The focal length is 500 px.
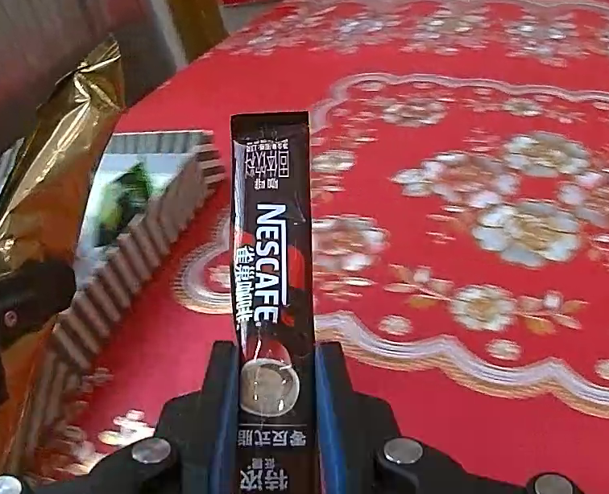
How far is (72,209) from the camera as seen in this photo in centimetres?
16.4

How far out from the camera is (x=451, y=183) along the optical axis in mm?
290

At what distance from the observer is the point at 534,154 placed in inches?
11.58

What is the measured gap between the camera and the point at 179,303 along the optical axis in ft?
0.86

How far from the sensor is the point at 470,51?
0.42m

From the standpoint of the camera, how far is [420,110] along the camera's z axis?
1.176ft

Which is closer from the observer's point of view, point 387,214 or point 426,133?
point 387,214

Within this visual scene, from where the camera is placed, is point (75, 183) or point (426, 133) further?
point (426, 133)

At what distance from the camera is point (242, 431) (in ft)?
0.34

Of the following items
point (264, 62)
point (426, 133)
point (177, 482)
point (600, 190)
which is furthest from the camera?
point (264, 62)

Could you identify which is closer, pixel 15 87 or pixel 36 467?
pixel 36 467

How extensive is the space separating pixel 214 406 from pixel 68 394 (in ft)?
0.57

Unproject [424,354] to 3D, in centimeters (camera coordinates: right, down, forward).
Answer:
(5.3, 4.7, 21.1)

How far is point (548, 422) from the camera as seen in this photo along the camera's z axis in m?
0.17

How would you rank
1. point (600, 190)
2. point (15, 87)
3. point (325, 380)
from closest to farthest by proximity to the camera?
1. point (325, 380)
2. point (600, 190)
3. point (15, 87)

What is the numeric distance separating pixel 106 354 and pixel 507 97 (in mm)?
332

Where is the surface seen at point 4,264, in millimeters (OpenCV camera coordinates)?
(-101, 7, 145)

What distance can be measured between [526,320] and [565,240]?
5.9cm

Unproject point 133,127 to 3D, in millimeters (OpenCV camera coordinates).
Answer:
(-164, -115, 447)

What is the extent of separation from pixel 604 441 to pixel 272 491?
0.14m

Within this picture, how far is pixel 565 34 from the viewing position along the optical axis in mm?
422

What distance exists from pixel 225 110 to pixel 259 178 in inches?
12.02

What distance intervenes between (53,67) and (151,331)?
0.53 m
